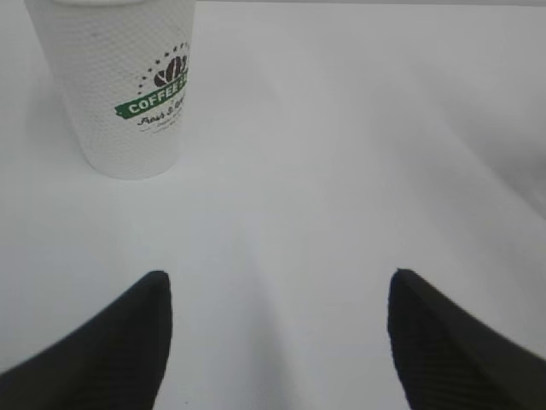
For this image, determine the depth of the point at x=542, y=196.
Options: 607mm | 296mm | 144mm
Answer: 296mm
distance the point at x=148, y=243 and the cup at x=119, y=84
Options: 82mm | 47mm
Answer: 82mm
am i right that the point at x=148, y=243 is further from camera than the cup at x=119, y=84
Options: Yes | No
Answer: Yes
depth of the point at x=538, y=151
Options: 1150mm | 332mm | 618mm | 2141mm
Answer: 332mm
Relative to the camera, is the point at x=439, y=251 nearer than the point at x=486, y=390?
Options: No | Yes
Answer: No
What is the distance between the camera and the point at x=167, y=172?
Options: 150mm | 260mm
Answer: 260mm
